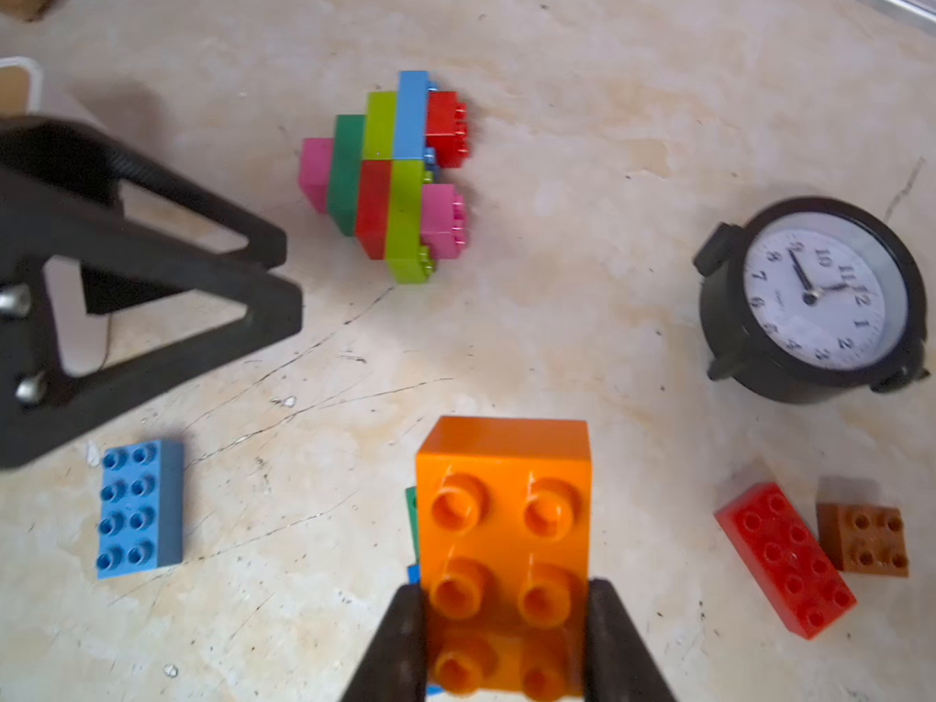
If the red long block near [786, 559] were moved to exactly where the orange block near [504, 525] is, would it look bigger in the photo?
[1] yes [2] no
[1]
A lid slides in horizontally and hides the orange block near [504, 525] only after hiding the black clock. From which side of the image does it enter: left or right?
[1] left [2] right
[2]
Choose true or false: the light blue block near [141, 508] is to the right of the black clock.
[1] false [2] true
[1]
Dragging the red long block near [786, 559] to the left in the image: toward the centre or away from the centre?
[1] away from the centre [2] toward the centre
[2]
Sweeping a vertical line from the image's left edge toward its right, would it reach the light blue block near [141, 508] before the brown block near [862, 537]?
[1] no [2] yes
[2]
Suppose someone exchanges the positions of the orange block near [504, 525] and the red long block near [786, 559]; where would the orange block near [504, 525] sit relative to the red long block near [786, 559] in the photo, right or left?
[1] right [2] left
[1]
